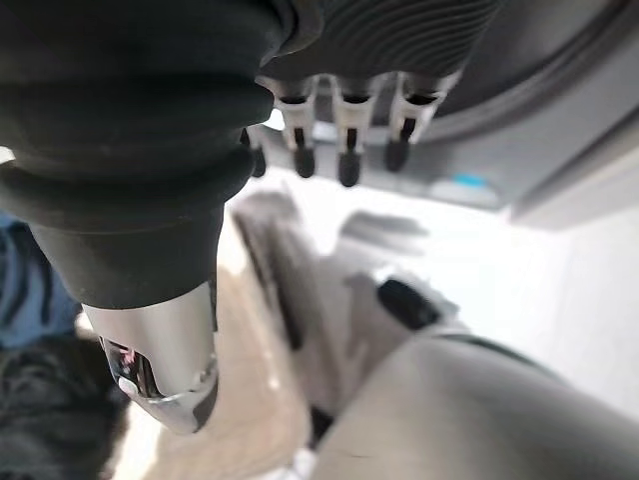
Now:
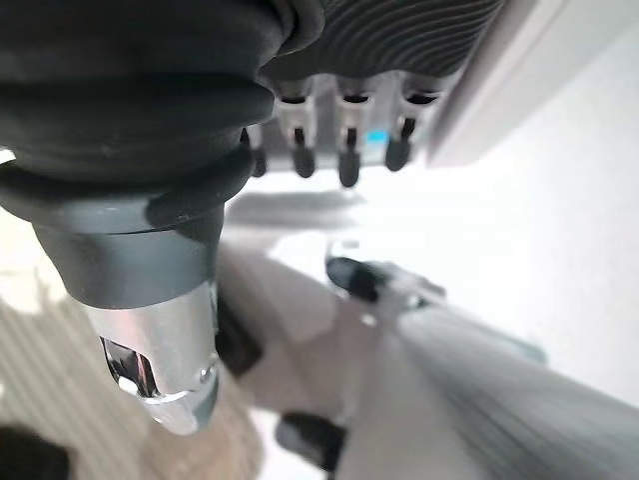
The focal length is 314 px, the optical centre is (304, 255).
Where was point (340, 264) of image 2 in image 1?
[395, 287]
